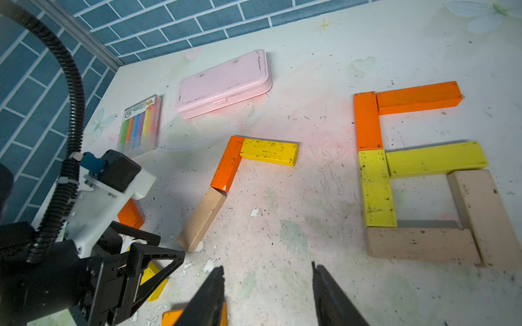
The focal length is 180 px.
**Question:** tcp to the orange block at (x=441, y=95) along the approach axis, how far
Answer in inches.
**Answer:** 7 inches

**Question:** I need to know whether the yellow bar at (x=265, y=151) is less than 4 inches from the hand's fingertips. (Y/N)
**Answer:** N

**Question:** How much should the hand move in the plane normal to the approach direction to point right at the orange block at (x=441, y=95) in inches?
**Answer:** 9 inches right, 2 inches up

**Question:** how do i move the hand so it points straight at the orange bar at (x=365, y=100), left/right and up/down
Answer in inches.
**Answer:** 6 inches right, 2 inches up

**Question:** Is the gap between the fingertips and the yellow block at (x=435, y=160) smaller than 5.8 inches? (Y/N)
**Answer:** N

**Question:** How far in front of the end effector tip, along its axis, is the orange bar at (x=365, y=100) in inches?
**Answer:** 9 inches

